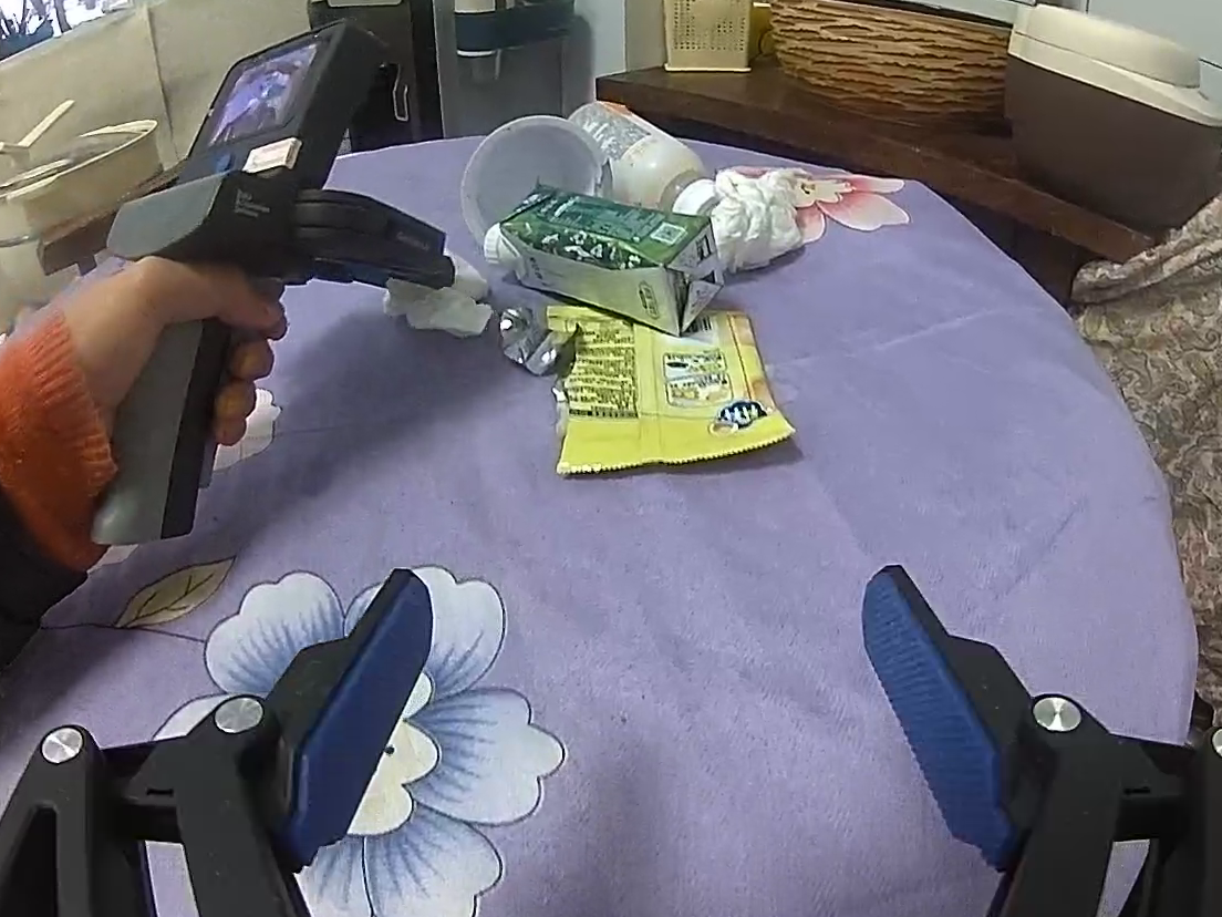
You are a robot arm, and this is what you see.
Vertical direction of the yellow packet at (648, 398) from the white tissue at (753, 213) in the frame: down
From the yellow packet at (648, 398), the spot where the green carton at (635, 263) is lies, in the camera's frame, 6 mm left, 63 mm up and 16 mm forward.
